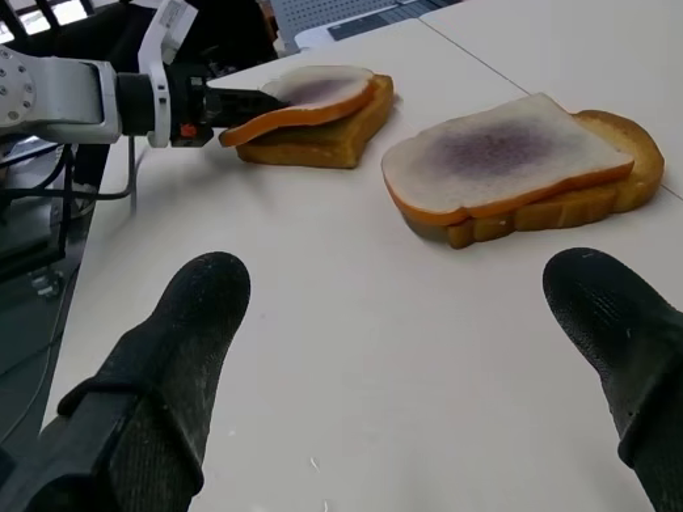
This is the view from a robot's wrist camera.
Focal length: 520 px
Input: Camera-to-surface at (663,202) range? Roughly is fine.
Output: The depth is 30 cm.
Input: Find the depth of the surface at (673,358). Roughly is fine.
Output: The depth is 7 cm.
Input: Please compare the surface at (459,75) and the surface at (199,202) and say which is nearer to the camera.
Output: The surface at (199,202), by the look of it.
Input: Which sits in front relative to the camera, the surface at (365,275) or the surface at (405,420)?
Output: That's the surface at (405,420).
